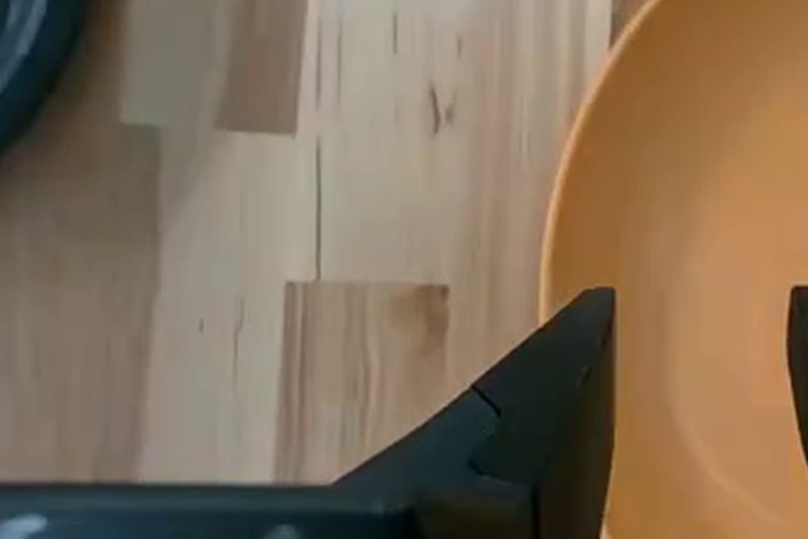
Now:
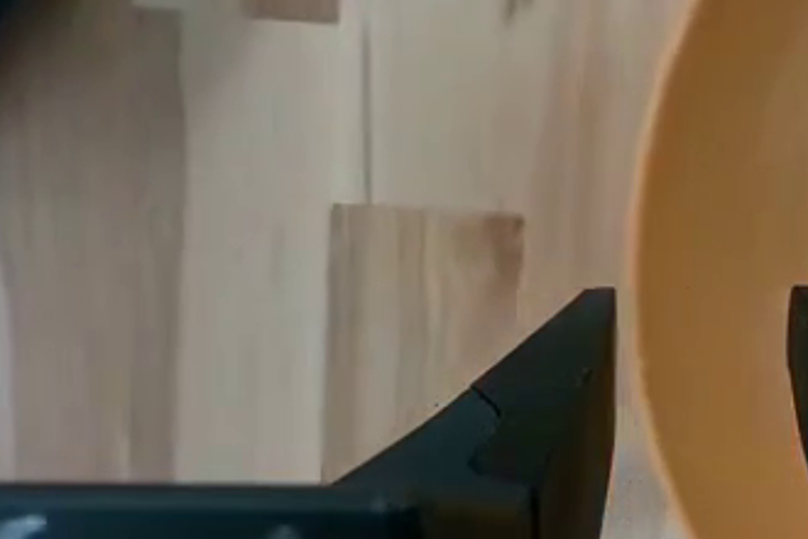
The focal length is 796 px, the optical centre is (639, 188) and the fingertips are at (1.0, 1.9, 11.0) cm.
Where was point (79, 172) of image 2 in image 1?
[60, 262]
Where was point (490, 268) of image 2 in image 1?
[421, 330]
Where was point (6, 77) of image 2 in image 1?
out of view
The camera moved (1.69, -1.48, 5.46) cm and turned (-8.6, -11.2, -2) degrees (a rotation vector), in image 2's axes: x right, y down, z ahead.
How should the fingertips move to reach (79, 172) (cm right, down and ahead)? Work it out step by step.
Match in image 1: (60, 262)
Lens distortion: small
Without the rotation = (60, 262) rotated by (8.6, 11.2, 2) degrees = (271, 125)
Disparity in x = 271 - 79 = 192 px
Pixels from centre = 271 - 639 = -368 px
Depth = (focal length × move right - pixels from centre × move ahead) / disparity = (796 × 1.69 - (-368) × 5.46) / 192 = (1345.24 - (-2009.28)) / 192 = 3354.52 / 192 = 17.5 cm
Right of the camera ≈ -12.5 cm
Down from the camera ≈ -0.4 cm
From the fingertips = (right, down, depth) - fingertips = (-12.5, -0.4, 17.5) - (1.0, 1.9, 11.0) = (-13.5, -2.3, 6.5) cm
Between the fingers? no
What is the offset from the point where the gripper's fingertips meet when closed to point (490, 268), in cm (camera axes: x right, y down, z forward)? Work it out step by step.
Match in image 1: (421, 330)
Lens distortion: small
Without the rotation = (421, 330) rotated by (8.6, 11.2, 2) degrees = (581, 201)
Disparity in x = 581 - 490 = 91 px
Pixels from centre = 581 - 639 = -58 px
Depth = (focal length × move right - pixels from centre × move ahead) / disparity = (796 × 1.69 - (-58) × 5.46) / 91 = (1345.24 - (-316.68)) / 91 = 1661.92 / 91 = 18.3 cm
Right of the camera = (x - centre x) × depth / focal length = (490 - 639) × 18.3 / 796 = -3.4 cm
Down from the camera = (y - centre y) × depth / focal length = (268 - 188) × 18.3 / 796 = 1.8 cm
From the fingertips = (right, down, depth) - fingertips = (-3.4, 1.8, 18.3) - (1.0, 1.9, 11.0) = (-4.4, -0.1, 7.3) cm
Between the fingers? no
